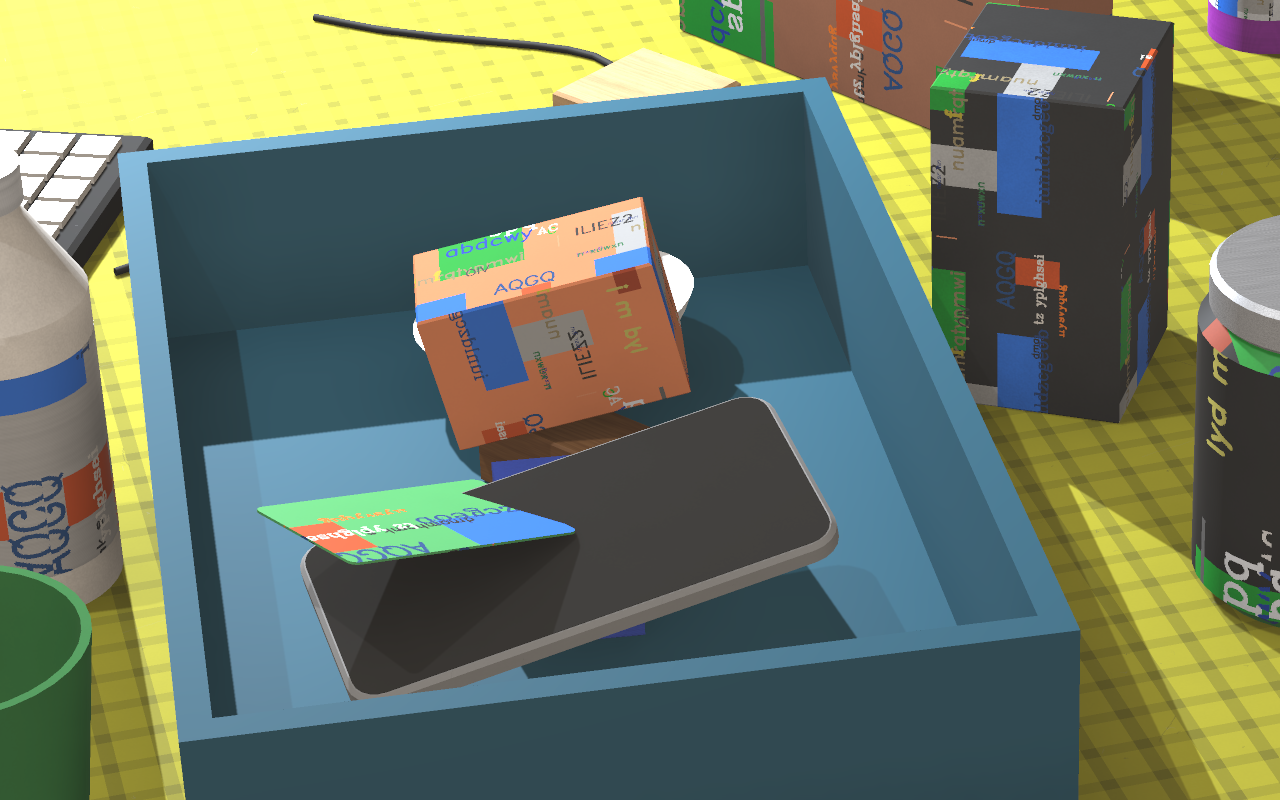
what depth is the phone seen at (595, 581) at
In feet, please. Just the number.

4.1

what depth is the box seen at (1053, 206) at
In feet, please. Just the number.

4.6

what depth is the card seen at (409, 522) at
In feet, please. Just the number.

4.2

what depth is the point at (1259, 789) at
In feet, please. Just the number.

4.1

what depth is the point at (304, 718) at
In feet, please. Just the number.

3.8

what depth is the point at (17, 95) at
In feet, please. Just the number.

5.6

What's the depth to the point at (820, 494), in feet? Just the number.

4.2

Distance, the card seen at (409, 522) to the phone seen at (595, 581), in feet? Just the number.

0.2

